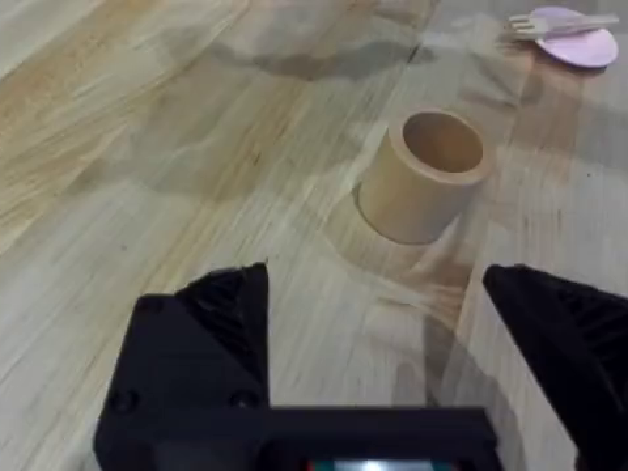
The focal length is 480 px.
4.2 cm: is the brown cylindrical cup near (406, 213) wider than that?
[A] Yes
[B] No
A
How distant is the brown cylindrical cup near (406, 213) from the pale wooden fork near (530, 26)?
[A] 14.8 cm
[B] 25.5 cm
B
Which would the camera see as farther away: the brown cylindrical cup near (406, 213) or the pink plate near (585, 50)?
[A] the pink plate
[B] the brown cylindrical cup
A
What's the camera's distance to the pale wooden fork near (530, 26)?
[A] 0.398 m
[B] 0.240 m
A
